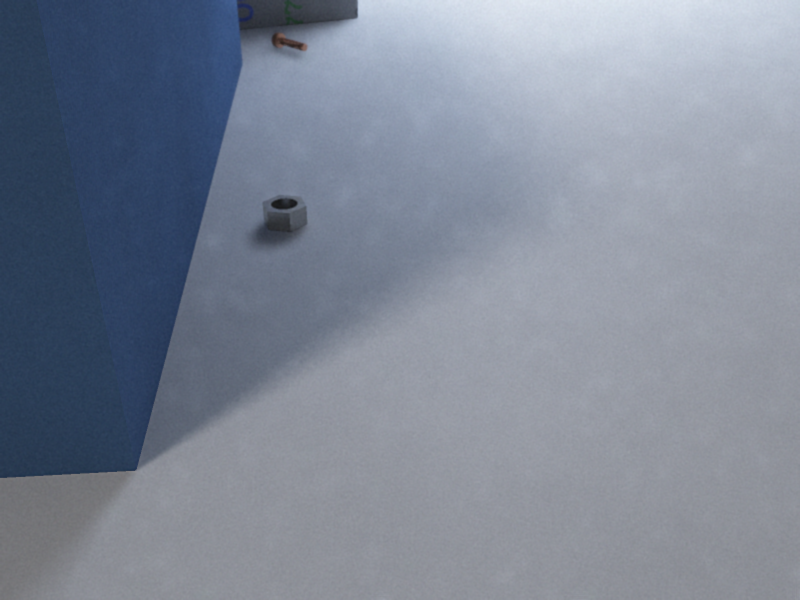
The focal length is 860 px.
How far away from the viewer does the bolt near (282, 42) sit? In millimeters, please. Roughly 456 millimeters
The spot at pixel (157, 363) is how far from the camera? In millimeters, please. Roughly 205 millimeters
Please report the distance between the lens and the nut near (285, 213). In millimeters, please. Roughly 271 millimeters
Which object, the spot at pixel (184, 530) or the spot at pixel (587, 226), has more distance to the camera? The spot at pixel (587, 226)
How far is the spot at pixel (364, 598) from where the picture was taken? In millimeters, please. Roughly 152 millimeters
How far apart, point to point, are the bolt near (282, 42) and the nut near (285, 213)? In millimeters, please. Roughly 216 millimeters
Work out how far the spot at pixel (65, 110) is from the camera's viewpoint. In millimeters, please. Roughly 142 millimeters
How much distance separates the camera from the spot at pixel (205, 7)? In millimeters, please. Roughly 311 millimeters
